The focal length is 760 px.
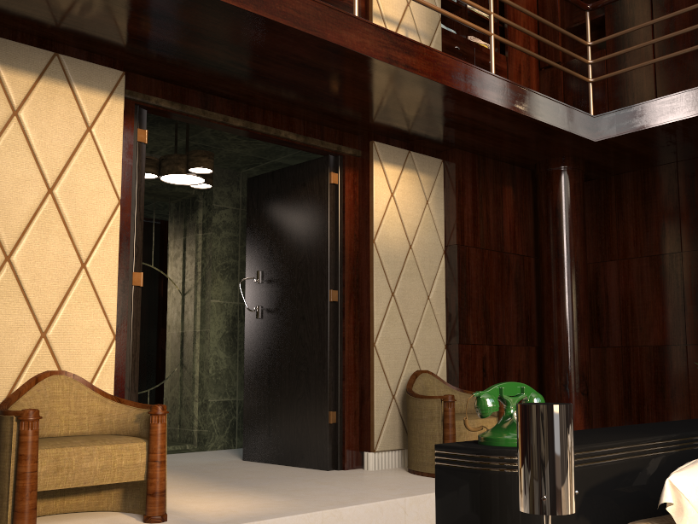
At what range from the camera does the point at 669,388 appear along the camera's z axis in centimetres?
488

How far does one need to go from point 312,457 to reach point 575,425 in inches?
66.1

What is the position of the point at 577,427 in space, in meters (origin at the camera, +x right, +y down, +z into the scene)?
(1.43, 1.04, 4.66)

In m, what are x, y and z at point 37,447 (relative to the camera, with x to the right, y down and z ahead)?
(-1.02, 0.61, 2.51)

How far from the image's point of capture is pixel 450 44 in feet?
16.5

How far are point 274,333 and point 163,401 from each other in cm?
135

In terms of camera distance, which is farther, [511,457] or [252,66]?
[252,66]

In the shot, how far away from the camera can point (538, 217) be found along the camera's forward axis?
5.00 metres

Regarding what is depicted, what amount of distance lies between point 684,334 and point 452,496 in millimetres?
3837

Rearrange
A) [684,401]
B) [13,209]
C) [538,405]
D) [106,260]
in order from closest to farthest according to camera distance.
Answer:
[538,405]
[13,209]
[106,260]
[684,401]

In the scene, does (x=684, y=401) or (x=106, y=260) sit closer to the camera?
(x=106, y=260)

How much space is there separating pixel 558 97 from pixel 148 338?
136 inches

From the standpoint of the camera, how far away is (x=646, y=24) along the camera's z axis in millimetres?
4446

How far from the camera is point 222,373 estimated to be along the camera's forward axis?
17.7ft

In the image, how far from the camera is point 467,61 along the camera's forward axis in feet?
16.8

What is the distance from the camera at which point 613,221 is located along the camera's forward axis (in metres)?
5.32

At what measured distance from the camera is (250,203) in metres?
4.87

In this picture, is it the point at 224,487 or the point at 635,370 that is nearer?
the point at 224,487

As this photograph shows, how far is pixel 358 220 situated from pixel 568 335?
1.55m

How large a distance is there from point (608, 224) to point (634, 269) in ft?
1.26

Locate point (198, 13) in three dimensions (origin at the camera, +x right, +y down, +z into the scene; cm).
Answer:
(-58, -96, 299)

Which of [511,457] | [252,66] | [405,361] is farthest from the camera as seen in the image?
[405,361]

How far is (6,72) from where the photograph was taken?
3078 mm
